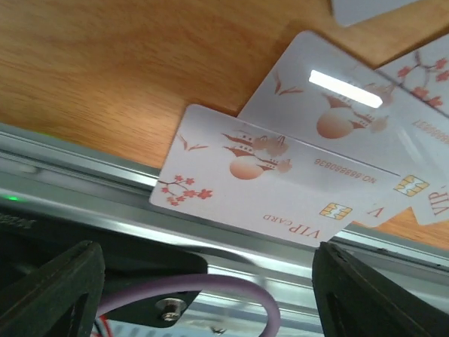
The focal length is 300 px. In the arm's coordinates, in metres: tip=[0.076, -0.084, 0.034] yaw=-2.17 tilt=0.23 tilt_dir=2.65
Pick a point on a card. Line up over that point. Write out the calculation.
Card: at (233, 173)
Spot straight below the gripper: (206, 190)
Gap right in the image ≈ 0.010 m
Gap up in the image ≈ 0.010 m
Image right, in the arm's axes = (cos(yaw), sin(yaw)) = (cos(-2.17), sin(-2.17)) = (-0.564, -0.826)
Image up, in the arm's axes = (-sin(yaw), cos(yaw)) = (0.826, -0.564)
Move = gap right * image right + gap up * image up = 0.010 * (-0.564, -0.826) + 0.010 * (0.826, -0.564) = (0.003, -0.014) m
New position = tip + move = (0.076, -0.084) + (0.003, -0.014) = (0.079, -0.098) m
Length of the move = sqrt(0.003^2 + (-0.014)^2) = 0.014 m
Lined up already (within 0.02 m)? 0.014 < 0.02, so yes
